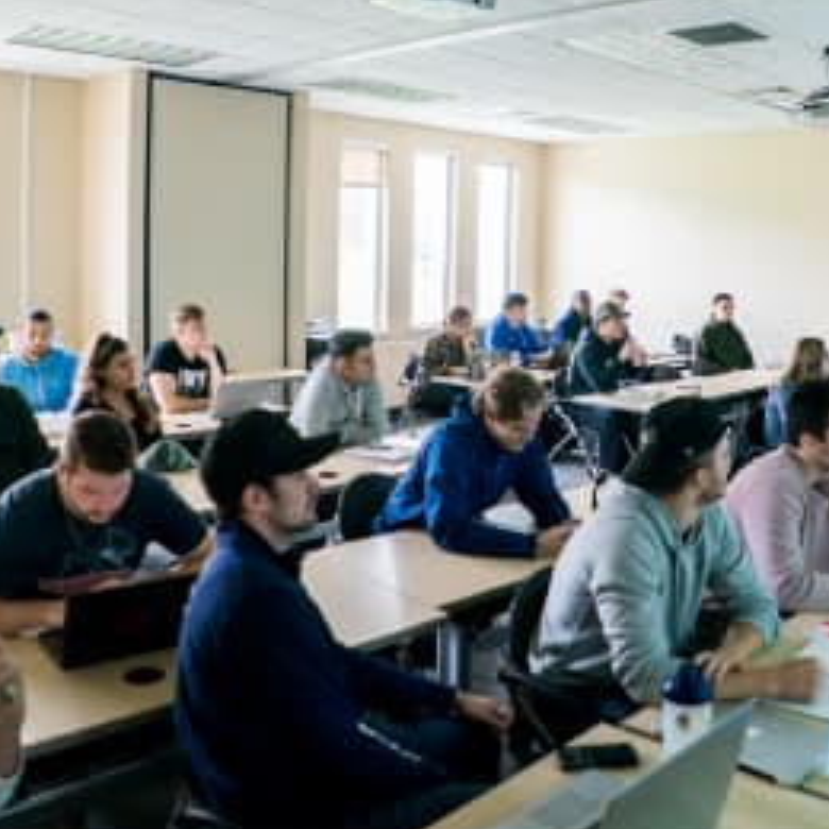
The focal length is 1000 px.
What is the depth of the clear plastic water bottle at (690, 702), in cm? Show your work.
Edges: (683, 660), (683, 747)
Physical size: about 15.7 cm
Size in pixels = 747 - 660 = 87 px
Depth = focal length * physical size / size in pixels = 1000 * 15.7 / 87 = 180.5 cm
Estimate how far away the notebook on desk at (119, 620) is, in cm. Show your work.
Edges: (41, 638), (184, 607)
Physical size: about 33.8 cm
Size in pixels = sqrt((184 - 41)^2 + (638 - 607)^2) = 146 px
Depth = focal length * physical size / size in pixels = 1000 * 33.8 / 146 = 231.5 cm
